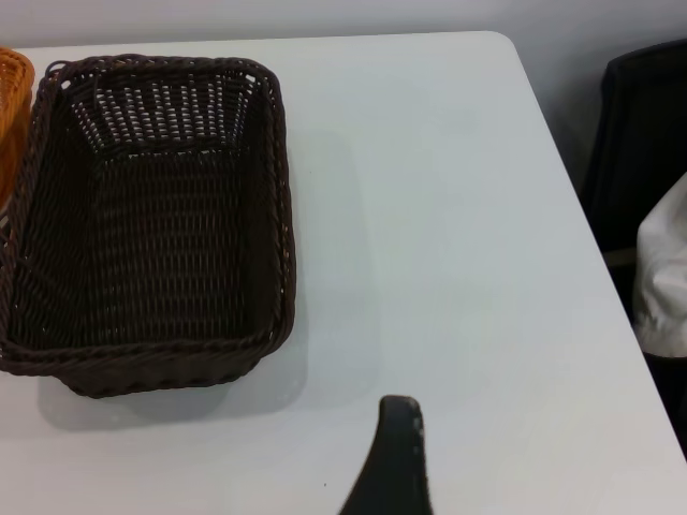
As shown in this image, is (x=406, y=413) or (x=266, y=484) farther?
(x=266, y=484)

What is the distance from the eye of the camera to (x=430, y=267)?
0.559 metres

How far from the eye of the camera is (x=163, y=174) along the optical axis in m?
0.602

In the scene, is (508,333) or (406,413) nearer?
(406,413)

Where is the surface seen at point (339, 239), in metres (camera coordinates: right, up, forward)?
(0.002, 0.020, 0.570)

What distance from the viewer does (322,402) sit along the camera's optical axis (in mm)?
488

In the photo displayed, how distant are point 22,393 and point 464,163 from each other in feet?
1.399

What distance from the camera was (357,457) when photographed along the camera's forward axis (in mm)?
466

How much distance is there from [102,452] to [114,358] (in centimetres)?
9.1

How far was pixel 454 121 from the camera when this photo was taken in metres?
0.658

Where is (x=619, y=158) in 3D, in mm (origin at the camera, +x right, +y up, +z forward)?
(408, 152, 952)

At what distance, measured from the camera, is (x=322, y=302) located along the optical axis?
1.757 feet

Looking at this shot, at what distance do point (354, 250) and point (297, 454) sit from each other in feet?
0.598

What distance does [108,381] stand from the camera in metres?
0.451

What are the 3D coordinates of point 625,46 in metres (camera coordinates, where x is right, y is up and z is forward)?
(0.378, 0.285, 0.867)

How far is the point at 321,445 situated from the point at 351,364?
0.222ft

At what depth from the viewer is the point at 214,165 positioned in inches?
24.04

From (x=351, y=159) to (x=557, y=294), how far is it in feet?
0.736

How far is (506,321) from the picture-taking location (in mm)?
534

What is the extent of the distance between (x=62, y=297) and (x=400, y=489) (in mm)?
460
